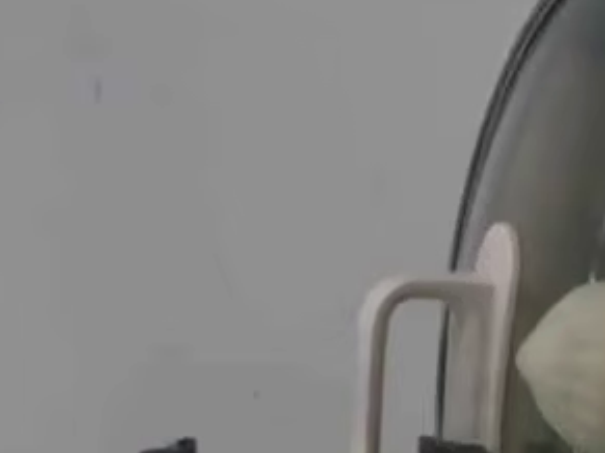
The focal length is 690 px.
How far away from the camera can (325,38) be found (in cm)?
52.3

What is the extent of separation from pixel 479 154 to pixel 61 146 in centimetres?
33.4

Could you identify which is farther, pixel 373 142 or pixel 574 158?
pixel 373 142

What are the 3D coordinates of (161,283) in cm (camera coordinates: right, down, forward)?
(-11.1, 4.5, 52.7)

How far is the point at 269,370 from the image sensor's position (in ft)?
1.736

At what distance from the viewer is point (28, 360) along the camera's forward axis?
1.739 ft

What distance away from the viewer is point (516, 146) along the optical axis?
1.034 feet

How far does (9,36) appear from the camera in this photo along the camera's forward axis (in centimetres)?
52.2

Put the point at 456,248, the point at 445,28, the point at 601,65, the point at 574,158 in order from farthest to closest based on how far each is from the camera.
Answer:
the point at 445,28
the point at 456,248
the point at 574,158
the point at 601,65

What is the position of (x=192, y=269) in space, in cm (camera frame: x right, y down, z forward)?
(-8.6, 3.3, 52.6)

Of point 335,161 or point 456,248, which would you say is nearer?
point 456,248

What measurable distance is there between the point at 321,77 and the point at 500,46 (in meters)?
0.134

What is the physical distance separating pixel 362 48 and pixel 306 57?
0.138ft

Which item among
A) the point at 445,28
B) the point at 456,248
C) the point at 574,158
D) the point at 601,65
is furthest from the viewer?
the point at 445,28

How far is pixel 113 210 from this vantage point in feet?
1.722

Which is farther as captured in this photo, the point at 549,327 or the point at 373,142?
the point at 373,142

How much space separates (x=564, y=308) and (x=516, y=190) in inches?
2.39

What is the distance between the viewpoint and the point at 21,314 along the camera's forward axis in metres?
0.529

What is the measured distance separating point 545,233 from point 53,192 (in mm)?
367

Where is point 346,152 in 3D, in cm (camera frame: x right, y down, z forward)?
(3.2, -5.5, 52.6)

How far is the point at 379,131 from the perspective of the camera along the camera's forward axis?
526 mm

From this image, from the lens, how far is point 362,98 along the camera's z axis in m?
0.525

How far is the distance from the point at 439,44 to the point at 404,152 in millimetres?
83
